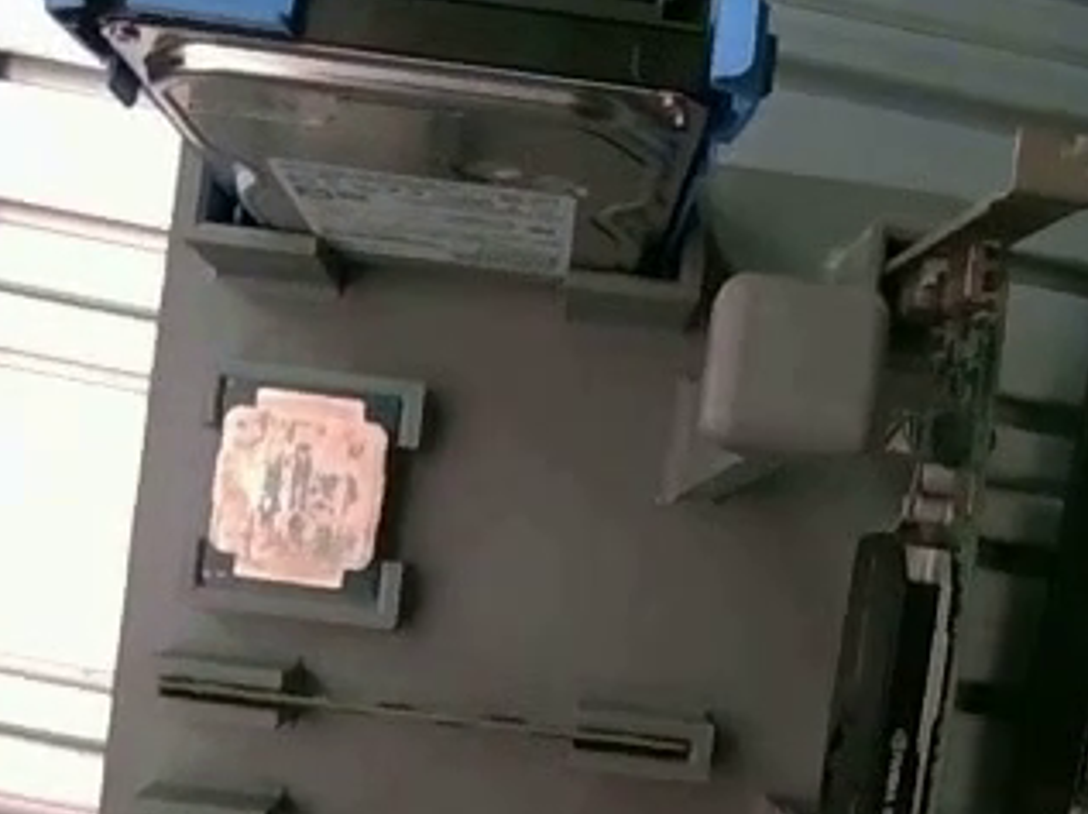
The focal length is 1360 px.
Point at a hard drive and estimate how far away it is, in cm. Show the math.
Location: (386, 97)
Edges: (87, 42), (714, 145)
Span in pixels = sqrt((714 - 87)^2 + (145 - 42)^2) = 635 px
Physical span ≈ 10.9 cm
Distance from the camera = focal length * physical span / span in pixels = 1360 * 10.9 / 635 = 23.3 cm
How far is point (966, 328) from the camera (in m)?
0.31
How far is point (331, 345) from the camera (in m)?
0.36
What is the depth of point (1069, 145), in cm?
24.8
